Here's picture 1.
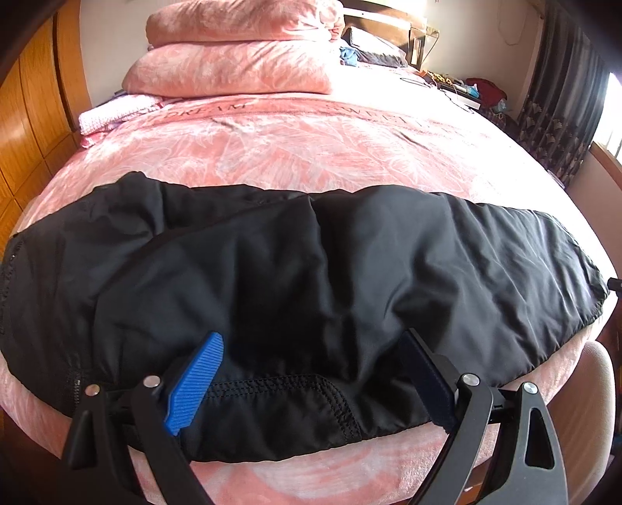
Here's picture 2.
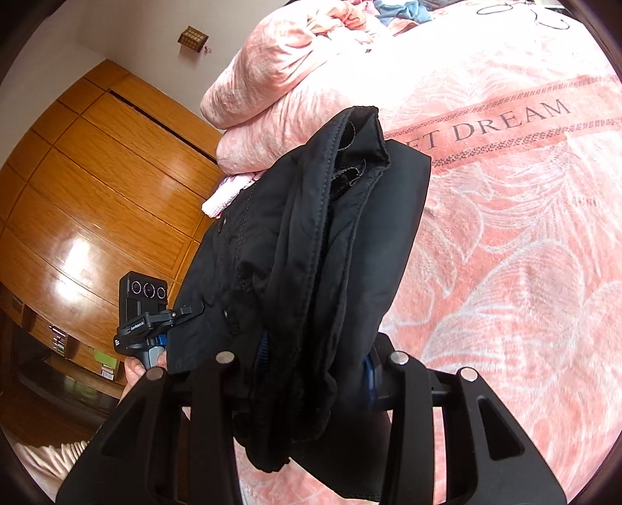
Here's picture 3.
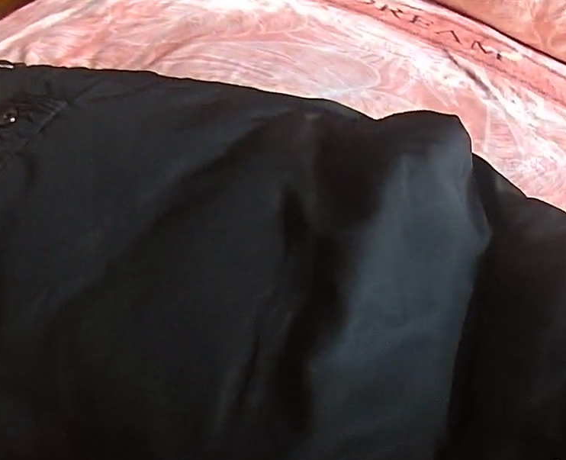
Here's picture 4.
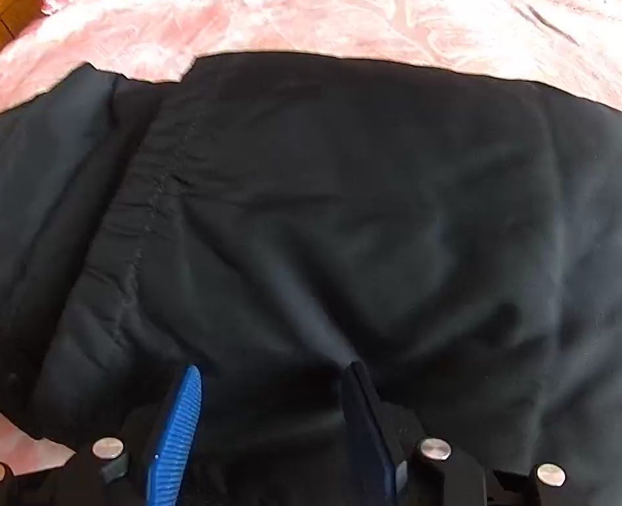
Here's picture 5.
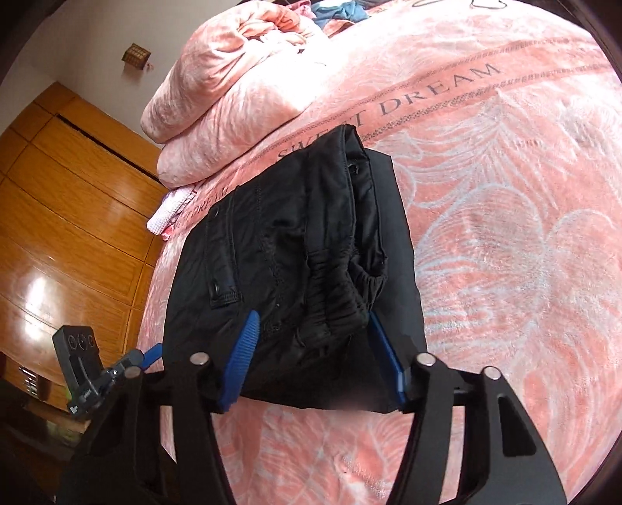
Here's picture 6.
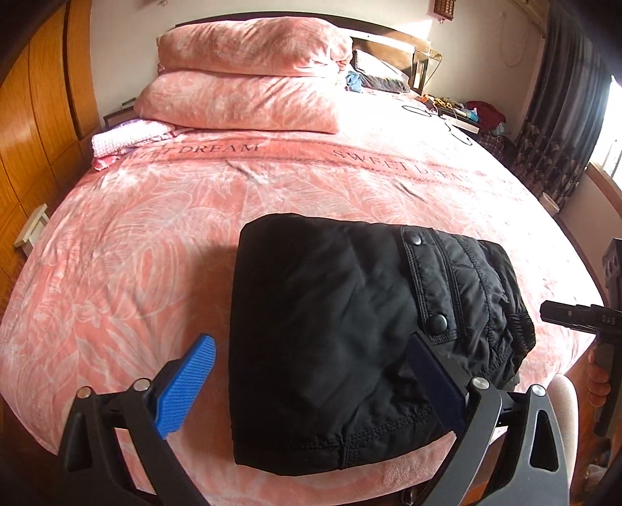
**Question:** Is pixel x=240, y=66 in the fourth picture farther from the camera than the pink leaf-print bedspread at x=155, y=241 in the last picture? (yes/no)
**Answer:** No.

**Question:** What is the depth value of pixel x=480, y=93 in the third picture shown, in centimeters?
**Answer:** 40.3 centimeters.

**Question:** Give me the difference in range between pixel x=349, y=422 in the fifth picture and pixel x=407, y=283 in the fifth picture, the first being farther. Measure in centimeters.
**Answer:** 2.5 centimeters.

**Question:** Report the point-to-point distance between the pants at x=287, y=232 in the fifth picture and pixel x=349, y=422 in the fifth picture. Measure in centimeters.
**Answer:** 16.0 centimeters.

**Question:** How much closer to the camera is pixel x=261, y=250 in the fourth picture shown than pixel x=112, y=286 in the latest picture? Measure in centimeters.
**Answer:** 10.5 centimeters.

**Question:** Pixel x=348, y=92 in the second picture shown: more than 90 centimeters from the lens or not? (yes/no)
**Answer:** No.

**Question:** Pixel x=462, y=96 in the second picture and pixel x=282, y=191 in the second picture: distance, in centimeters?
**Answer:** 40.7 centimeters.

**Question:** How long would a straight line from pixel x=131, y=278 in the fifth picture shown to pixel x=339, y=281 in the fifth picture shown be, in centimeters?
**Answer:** 197.8 centimeters.

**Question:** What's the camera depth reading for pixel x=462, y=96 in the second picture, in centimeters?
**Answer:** 28.9 centimeters.

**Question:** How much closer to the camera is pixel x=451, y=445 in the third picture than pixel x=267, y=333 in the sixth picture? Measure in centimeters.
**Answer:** 5.3 centimeters.

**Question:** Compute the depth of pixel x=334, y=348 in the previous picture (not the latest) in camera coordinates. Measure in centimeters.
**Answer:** 13.3 centimeters.

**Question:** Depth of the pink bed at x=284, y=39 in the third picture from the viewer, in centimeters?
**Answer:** 41.4 centimeters.

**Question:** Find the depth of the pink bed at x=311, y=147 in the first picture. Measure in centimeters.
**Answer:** 30.8 centimeters.

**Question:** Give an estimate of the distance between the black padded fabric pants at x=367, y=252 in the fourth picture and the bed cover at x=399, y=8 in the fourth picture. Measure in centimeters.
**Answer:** 28.4 centimeters.

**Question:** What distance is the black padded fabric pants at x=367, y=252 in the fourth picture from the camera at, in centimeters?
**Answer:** 13.9 centimeters.

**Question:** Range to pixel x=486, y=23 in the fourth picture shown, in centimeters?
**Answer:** 28.7 centimeters.

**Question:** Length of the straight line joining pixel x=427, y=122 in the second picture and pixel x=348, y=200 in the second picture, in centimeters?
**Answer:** 35.6 centimeters.

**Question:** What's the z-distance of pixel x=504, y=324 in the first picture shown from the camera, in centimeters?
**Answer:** 13.4 centimeters.

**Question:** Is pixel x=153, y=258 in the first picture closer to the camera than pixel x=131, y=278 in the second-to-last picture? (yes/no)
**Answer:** Yes.

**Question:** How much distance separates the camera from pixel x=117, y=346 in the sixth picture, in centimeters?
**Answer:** 20.6 centimeters.

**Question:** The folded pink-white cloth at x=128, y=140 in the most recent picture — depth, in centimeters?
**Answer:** 47.5 centimeters.

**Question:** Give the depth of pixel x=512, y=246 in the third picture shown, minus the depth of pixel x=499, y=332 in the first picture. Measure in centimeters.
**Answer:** 5.5 centimeters.

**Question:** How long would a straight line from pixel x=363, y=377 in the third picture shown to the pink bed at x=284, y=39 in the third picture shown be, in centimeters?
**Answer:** 35.8 centimeters.

